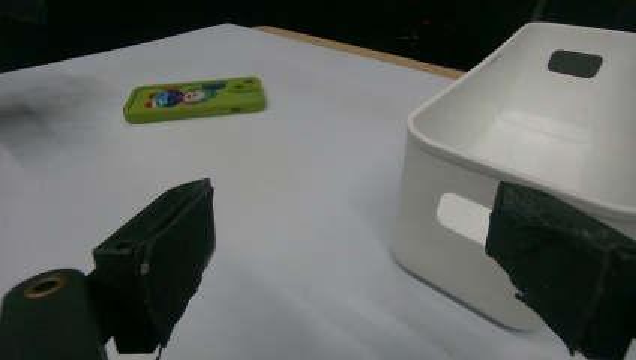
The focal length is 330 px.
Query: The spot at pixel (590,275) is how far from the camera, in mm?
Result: 62 mm
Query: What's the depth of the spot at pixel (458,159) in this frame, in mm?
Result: 130 mm
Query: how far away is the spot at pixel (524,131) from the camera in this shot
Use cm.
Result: 32.9 cm
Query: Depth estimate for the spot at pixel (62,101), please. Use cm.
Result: 38.9 cm
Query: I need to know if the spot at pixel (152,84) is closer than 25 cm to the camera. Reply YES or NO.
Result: NO
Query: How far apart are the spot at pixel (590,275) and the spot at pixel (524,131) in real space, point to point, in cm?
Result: 31.8 cm
